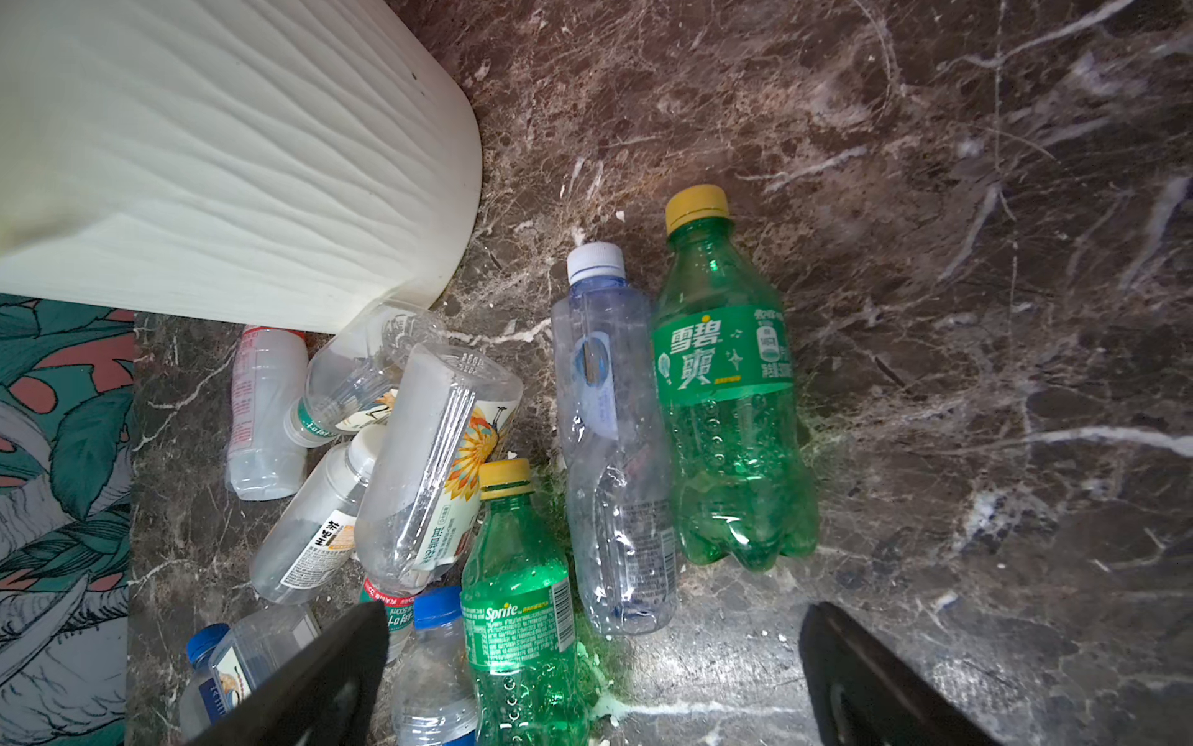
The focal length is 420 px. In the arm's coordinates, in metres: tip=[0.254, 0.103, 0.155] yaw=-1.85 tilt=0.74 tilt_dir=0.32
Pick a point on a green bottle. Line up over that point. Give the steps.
Green bottle: at (743, 498)
Where the gripper would land: (694, 539)
Offset right in the image ≈ 0.021 m
Offset up in the image ≈ 0.017 m
Image right, in the arm's axes = (cos(yaw), sin(yaw)) = (cos(-1.85), sin(-1.85)) = (-0.276, -0.961)
Image up, in the arm's axes = (-sin(yaw), cos(yaw)) = (0.961, -0.276)
Move = offset right · image right + offset up · image up = 0.021 · (-0.276, -0.961) + 0.017 · (0.961, -0.276) = (0.011, -0.025) m
New position = tip + move = (0.254, 0.103) + (0.011, -0.025) = (0.265, 0.078) m
Length of the move = √(0.011² + (-0.025)²) = 0.027 m
Already lined up (within 0.02 m)? 0.027 ≥ 0.02, so no
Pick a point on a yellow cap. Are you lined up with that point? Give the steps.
Yellow cap: at (702, 200)
Where the gripper would land: (694, 539)
Offset right in the image ≈ 0.006 m
Offset up in the image ≈ 0.143 m
Image right, in the arm's axes = (cos(yaw), sin(yaw)) = (cos(-1.85), sin(-1.85)) = (-0.276, -0.961)
Image up, in the arm's axes = (-sin(yaw), cos(yaw)) = (0.961, -0.276)
Move = offset right · image right + offset up · image up = 0.006 · (-0.276, -0.961) + 0.143 · (0.961, -0.276) = (0.136, -0.045) m
New position = tip + move = (0.254, 0.103) + (0.136, -0.045) = (0.390, 0.058) m
Length of the move = √(0.136² + (-0.045)²) = 0.143 m
Lined up (within 0.02 m)? 0.143 ≥ 0.02, so no
